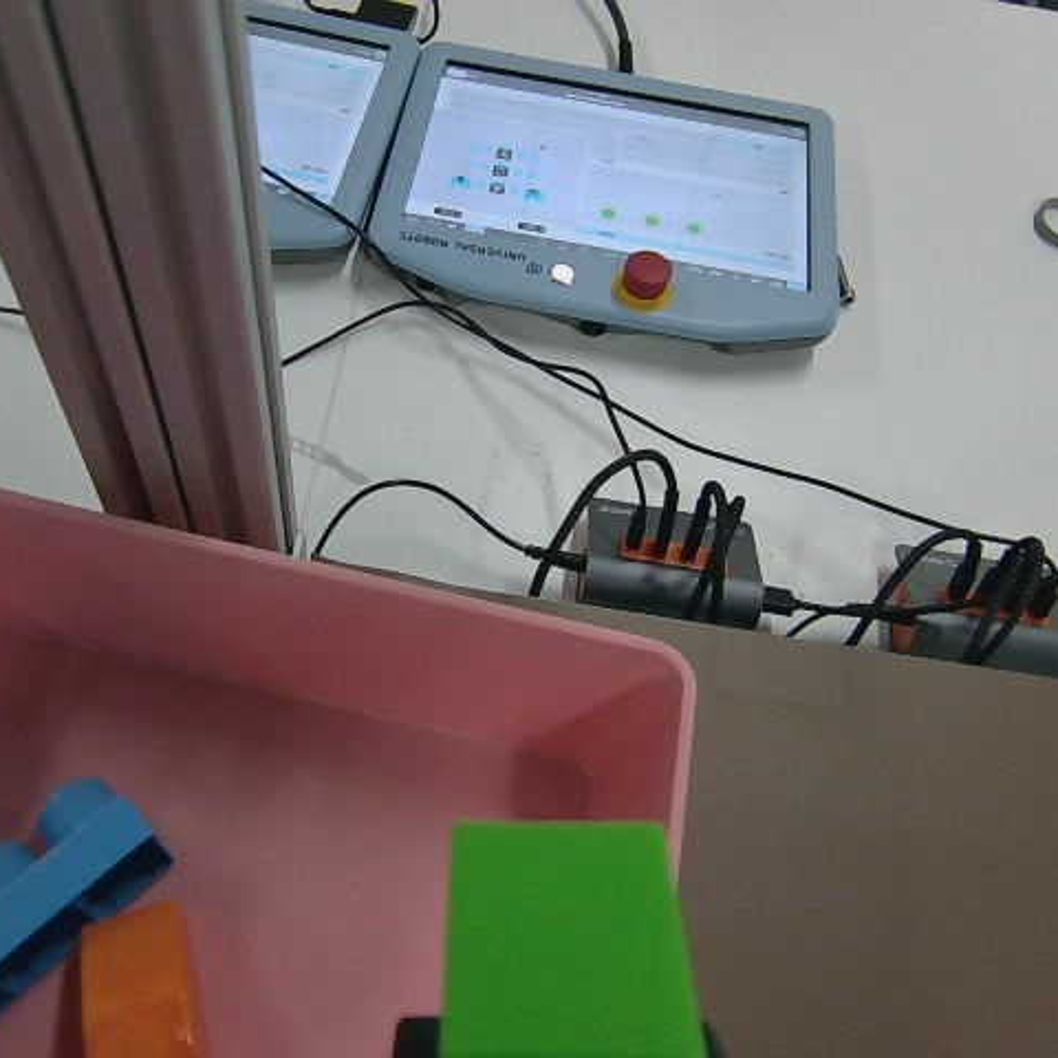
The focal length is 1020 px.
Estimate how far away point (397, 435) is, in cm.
60.0
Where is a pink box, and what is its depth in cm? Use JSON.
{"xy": [305, 717], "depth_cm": 39.6}
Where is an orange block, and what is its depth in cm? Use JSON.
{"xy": [139, 979], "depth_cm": 31.4}
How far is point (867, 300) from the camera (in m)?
0.69
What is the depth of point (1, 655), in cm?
39.6
